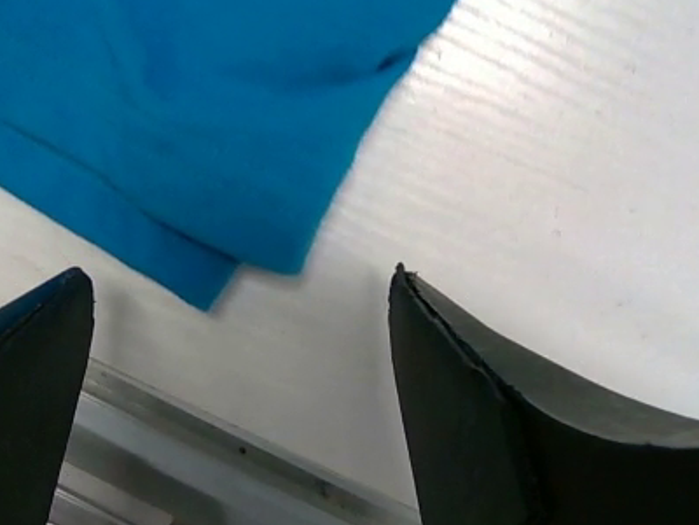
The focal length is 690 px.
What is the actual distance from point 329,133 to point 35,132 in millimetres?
69

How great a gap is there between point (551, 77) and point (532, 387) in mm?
98

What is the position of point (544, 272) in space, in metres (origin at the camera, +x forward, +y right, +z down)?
(0.171, 0.046, 0.002)

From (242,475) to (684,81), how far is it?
0.471 ft

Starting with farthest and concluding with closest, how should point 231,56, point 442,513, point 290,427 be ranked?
1. point 290,427
2. point 231,56
3. point 442,513

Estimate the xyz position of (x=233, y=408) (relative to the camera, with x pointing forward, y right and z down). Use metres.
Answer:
(0.174, -0.030, 0.037)

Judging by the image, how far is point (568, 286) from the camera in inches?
6.77

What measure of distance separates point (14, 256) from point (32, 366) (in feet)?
0.225

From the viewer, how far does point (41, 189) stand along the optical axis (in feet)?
0.512

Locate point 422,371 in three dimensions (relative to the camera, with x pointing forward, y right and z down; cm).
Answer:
(12.4, 1.2, 1.9)

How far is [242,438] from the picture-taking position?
17.6 cm

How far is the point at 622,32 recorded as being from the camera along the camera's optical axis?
6.39 inches

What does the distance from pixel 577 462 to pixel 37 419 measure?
0.279ft

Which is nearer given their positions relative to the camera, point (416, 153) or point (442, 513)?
point (442, 513)

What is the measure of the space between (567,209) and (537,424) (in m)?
0.103

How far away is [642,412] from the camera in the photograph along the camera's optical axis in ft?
0.271

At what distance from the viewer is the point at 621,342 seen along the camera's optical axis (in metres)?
0.175

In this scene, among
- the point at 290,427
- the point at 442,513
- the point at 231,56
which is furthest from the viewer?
the point at 290,427

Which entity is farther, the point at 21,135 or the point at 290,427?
the point at 290,427

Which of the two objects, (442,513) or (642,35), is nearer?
(442,513)

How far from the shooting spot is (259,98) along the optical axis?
0.501 ft

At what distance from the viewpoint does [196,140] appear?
0.502ft

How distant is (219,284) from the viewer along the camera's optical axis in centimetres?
16.0
